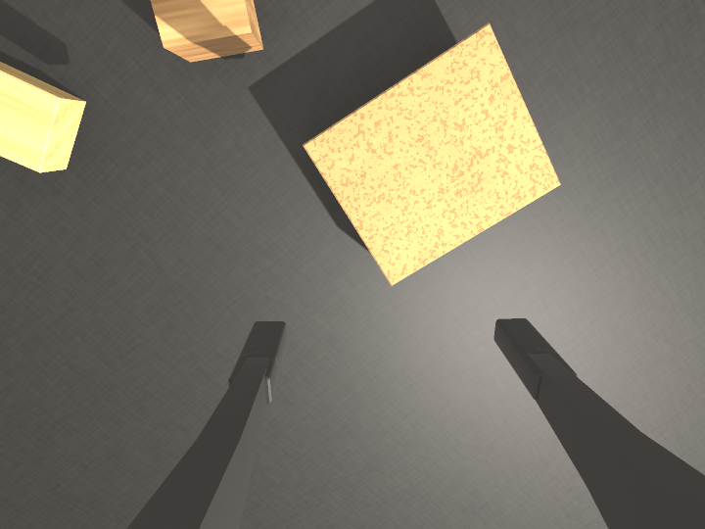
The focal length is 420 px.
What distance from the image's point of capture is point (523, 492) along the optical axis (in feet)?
1.161

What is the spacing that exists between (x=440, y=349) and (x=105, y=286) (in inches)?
9.27

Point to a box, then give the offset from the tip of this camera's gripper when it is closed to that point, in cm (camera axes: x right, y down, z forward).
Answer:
(436, 157), offset (3.2, -7.6, 8.7)

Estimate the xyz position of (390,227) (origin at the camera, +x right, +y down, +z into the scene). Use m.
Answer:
(0.020, -0.020, 0.226)

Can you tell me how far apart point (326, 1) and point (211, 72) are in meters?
0.078

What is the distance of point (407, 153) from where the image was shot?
0.215 metres

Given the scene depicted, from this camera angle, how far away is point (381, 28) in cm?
24.1

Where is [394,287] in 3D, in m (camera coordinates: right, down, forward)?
(0.029, 0.016, 0.290)

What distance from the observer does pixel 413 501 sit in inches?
13.73

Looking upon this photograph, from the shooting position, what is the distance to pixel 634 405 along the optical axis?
0.334m

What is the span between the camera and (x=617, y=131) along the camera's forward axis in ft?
0.880

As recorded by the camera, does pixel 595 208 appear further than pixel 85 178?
Yes

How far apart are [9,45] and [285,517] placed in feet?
1.231

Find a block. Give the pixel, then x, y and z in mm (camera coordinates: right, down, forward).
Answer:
[208,27], at (-69, -112, 198)

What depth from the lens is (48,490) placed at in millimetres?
321

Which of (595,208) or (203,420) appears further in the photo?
(203,420)

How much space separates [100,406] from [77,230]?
0.130 metres

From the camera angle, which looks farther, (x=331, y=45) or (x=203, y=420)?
(x=203, y=420)

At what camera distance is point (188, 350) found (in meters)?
0.294
